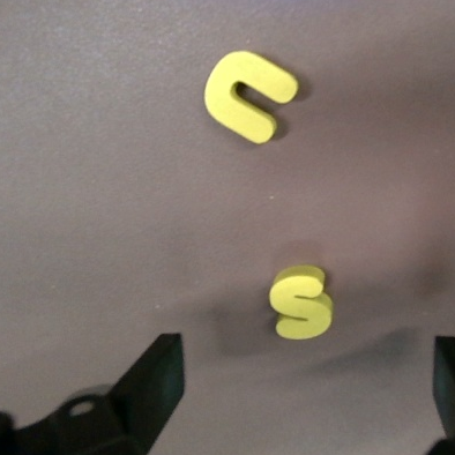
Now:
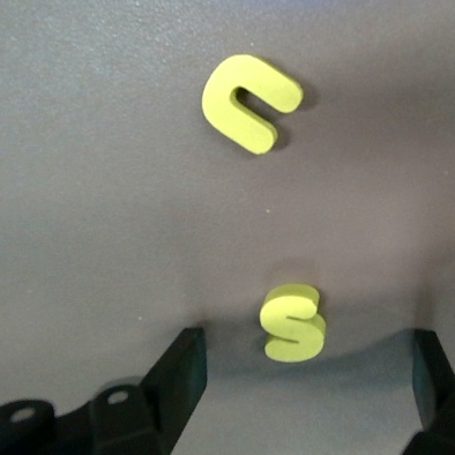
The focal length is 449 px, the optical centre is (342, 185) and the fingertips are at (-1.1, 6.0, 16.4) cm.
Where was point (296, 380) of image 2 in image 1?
[306, 357]
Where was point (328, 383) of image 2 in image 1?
[338, 360]
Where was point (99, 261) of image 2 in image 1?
[116, 254]
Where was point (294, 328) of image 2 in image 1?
[302, 307]
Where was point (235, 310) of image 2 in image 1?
[245, 292]
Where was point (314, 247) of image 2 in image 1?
[318, 230]
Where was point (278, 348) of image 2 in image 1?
[289, 326]
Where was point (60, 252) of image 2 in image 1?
[79, 248]
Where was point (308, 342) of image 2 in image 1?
[317, 319]
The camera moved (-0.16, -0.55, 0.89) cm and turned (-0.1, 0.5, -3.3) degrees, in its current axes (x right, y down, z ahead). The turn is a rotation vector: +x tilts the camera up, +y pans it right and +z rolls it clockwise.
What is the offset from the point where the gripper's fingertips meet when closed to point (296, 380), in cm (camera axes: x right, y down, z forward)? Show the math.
In image 1: (306, 357)
Lens distortion: small
Without the rotation = (306, 357) rotated by (0.1, -0.5, 3.3) degrees = (292, 354)
Disparity in y = 354 - 380 = -26 px
Pixels from centre = 354 - 185 = 169 px
Depth = (focal length * move down - pixels from centre * move ahead) / disparity = (449 * (-0.55) - 169 * 0.89) / (-26) = (-246.95 - 150.41) / (-26) = -397.36 / (-26) = 15.3 cm
Right of the camera = (x - centre x) * depth / focal length = (296 - 342) * 15.3 / 449 = -1.6 cm
Down from the camera = (y - centre y) * depth / focal length = (380 - 185) * 15.3 / 449 = 6.6 cm
From the fingertips = (right, down, depth) - fingertips = (-1.6, 6.6, 15.3) - (-1.1, 6.0, 16.4) = (-0.5, 0.6, -1.1) cm
Is that point where the fingertips would close? yes
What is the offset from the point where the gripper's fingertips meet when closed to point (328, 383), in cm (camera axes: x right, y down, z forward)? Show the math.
In image 1: (338, 360)
Lens distortion: small
Without the rotation = (338, 360) rotated by (0.1, -0.5, 3.3) degrees = (324, 359)
Disparity in y = 359 - 383 = -24 px
Pixels from centre = 359 - 185 = 174 px
Depth = (focal length * move down - pixels from centre * move ahead) / disparity = (449 * (-0.55) - 174 * 0.89) / (-24) = (-246.95 - 154.86) / (-24) = -401.81 / (-24) = 16.7 cm
Right of the camera = (x - centre x) * depth / focal length = (328 - 342) * 16.7 / 449 = -0.5 cm
Down from the camera = (y - centre y) * depth / focal length = (383 - 185) * 16.7 / 449 = 7.4 cm
From the fingertips = (right, down, depth) - fingertips = (-0.5, 7.4, 16.7) - (-1.1, 6.0, 16.4) = (0.6, 1.4, 0.3) cm
Is that point where the fingertips would close? maybe
